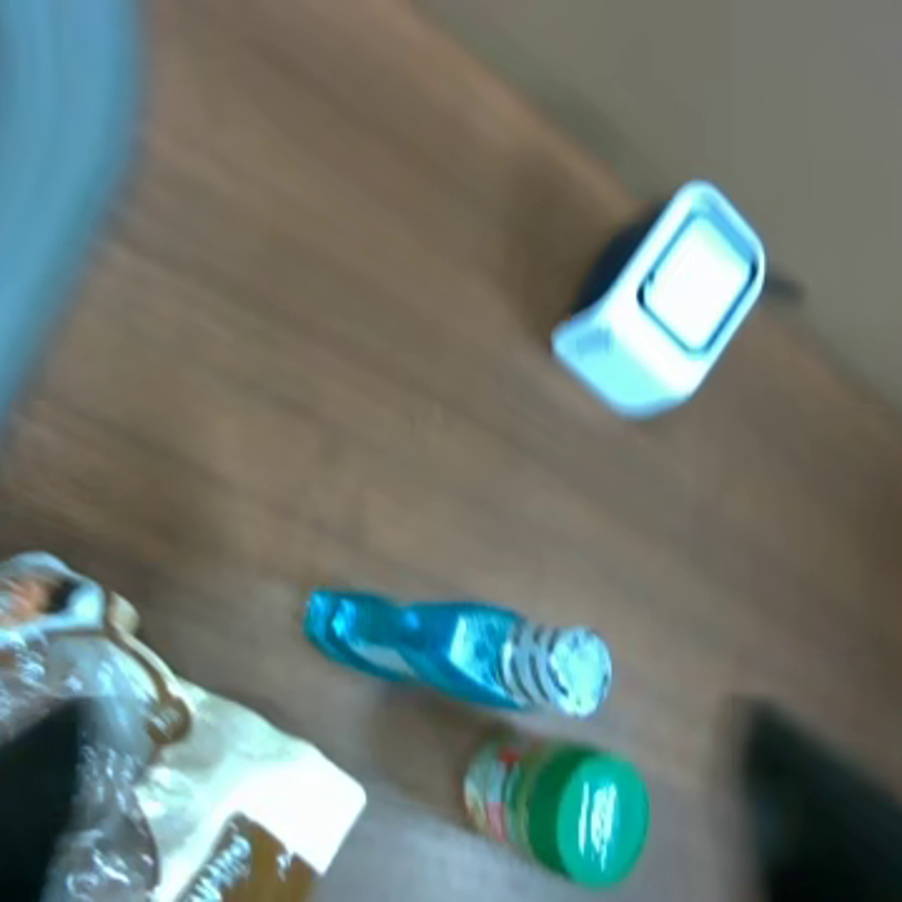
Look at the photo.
pos of the blue bottle relative to cam, x right, y up, z backward, in inches
Answer:
(0.8, -3.0, -12.6)
What is the vector from the point where the gripper's fingertips close together to the green-lidded jar? Camera axes: x right, y up, z backward. Unit: inches.
Answer:
(2.9, -5.4, -12.1)
